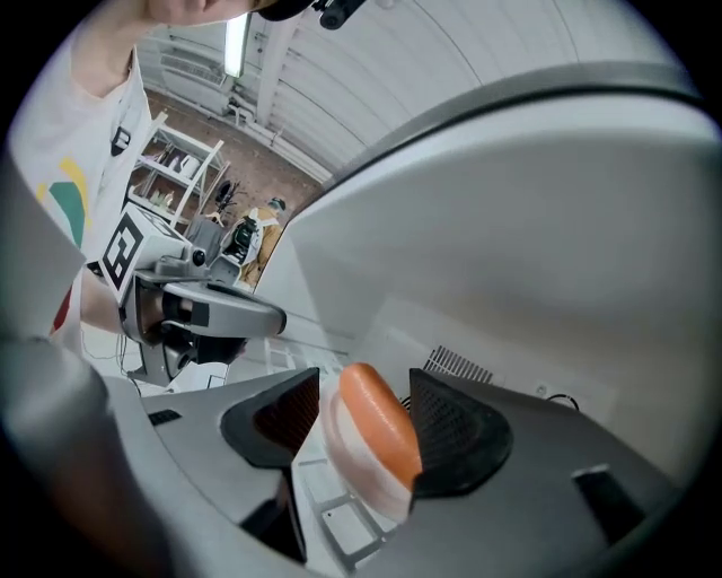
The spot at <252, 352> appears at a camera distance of 0.2 metres.
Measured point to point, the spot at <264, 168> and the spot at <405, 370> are 3.1 metres apart.
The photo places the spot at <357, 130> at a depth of 1.6 metres.
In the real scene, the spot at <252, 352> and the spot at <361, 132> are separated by 2.5 metres, point to point.
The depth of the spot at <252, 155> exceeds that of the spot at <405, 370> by 1.6 metres.
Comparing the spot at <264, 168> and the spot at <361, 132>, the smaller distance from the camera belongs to the spot at <361, 132>.
